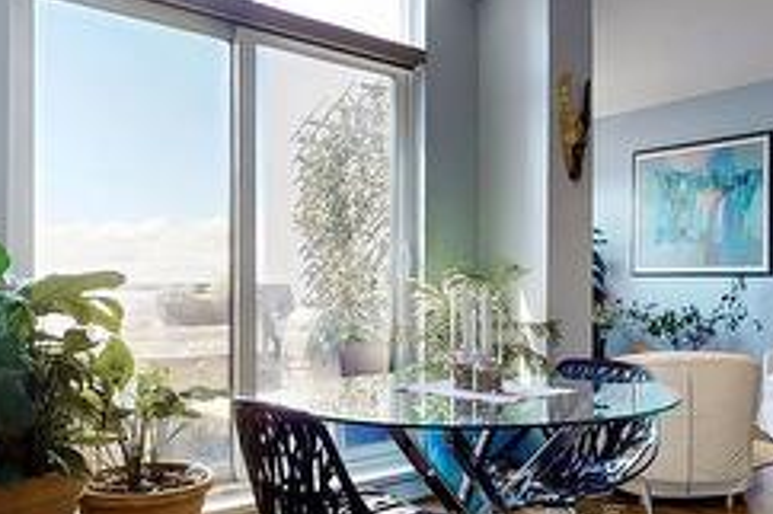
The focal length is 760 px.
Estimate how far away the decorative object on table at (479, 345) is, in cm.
237.9
